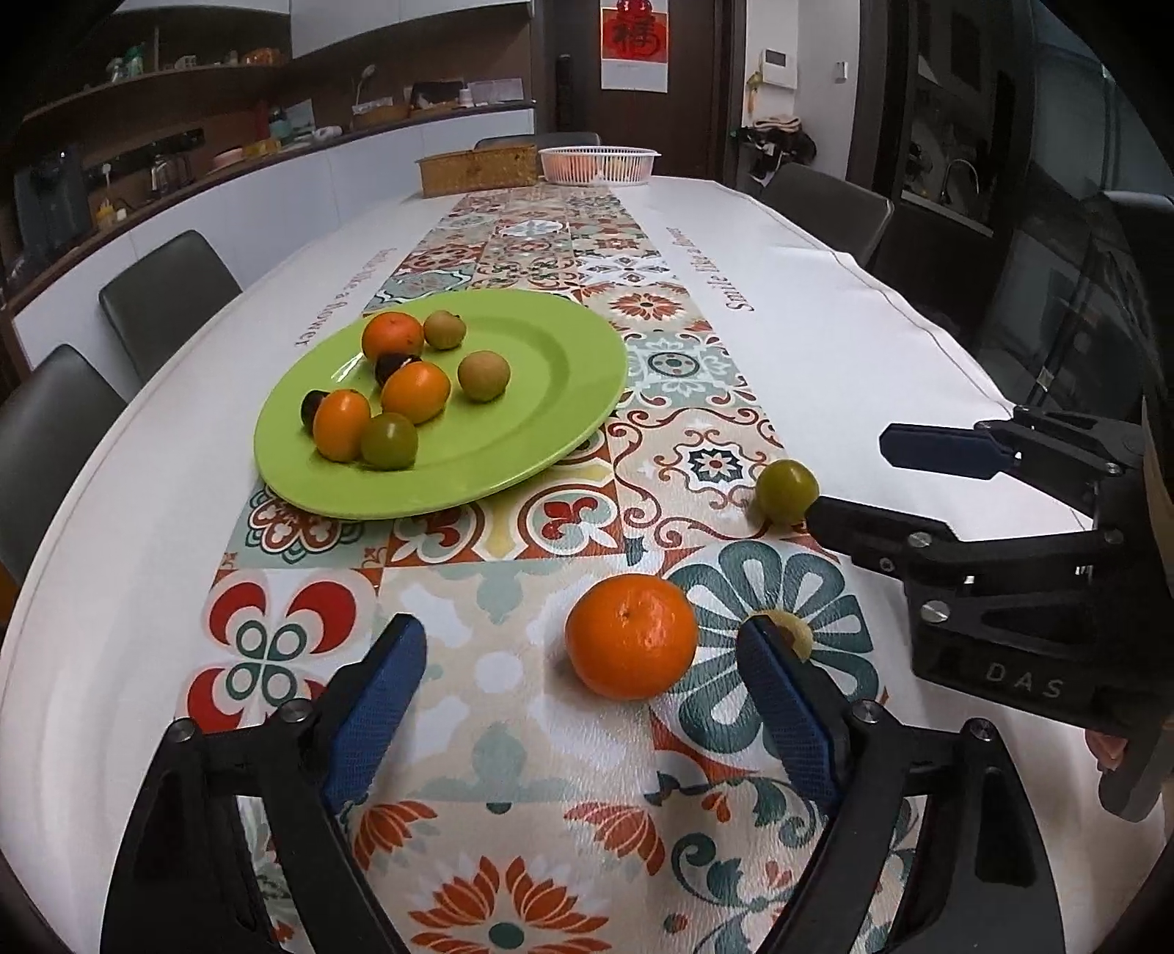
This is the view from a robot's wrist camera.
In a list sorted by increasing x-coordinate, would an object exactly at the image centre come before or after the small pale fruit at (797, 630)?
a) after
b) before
b
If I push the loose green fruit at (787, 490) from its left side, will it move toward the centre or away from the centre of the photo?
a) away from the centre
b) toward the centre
a
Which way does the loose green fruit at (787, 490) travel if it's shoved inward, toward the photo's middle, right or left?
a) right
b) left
b
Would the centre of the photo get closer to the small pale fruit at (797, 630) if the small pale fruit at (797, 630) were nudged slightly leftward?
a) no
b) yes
b
